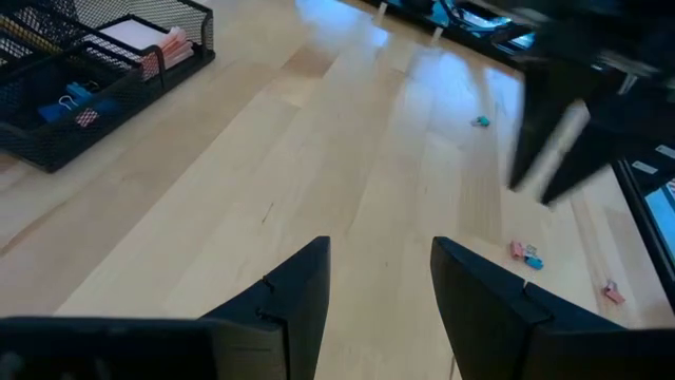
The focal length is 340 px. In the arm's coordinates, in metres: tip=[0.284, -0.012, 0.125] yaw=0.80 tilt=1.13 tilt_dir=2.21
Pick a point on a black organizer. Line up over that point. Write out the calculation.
Black organizer: at (57, 53)
Going straight down, the gripper lands at: (286, 371)
Gap right in the image ≈ -0.209 m
Gap up in the image ≈ 0.194 m
Image right, in the arm's axes = (cos(yaw), sin(yaw)) = (cos(0.80), sin(0.80)) = (0.697, 0.717)
Image up, in the arm's axes = (-sin(yaw), cos(yaw)) = (-0.717, 0.697)
Move = gap right · image right + gap up · image up = -0.209 · (0.697, 0.717) + 0.194 · (-0.717, 0.697) = (-0.285, -0.015) m
Target = tip + move = (0.284, -0.012) + (-0.285, -0.015) = (-0.001, -0.027) m
Distance to move = √((-0.285)² + (-0.015)²) = 0.285 m
Lined up before moving (within 0.02 m)? 0.285 ≥ 0.02, so no
